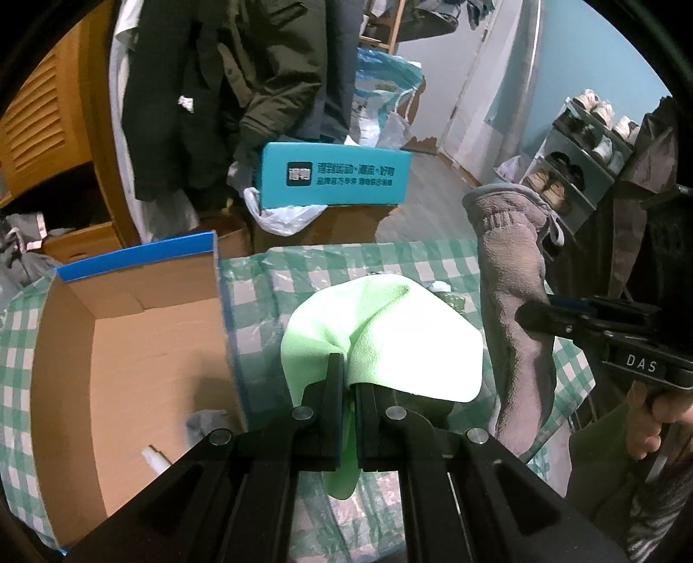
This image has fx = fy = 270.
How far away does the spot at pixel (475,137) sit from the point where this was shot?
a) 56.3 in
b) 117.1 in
a
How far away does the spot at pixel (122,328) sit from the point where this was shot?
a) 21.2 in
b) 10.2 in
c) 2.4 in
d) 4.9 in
b
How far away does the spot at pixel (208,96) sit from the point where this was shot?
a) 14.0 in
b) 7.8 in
a
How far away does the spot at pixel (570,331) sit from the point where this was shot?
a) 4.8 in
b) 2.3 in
a
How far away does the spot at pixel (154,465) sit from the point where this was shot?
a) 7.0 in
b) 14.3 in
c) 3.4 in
a
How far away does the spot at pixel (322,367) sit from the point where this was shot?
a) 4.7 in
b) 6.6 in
a
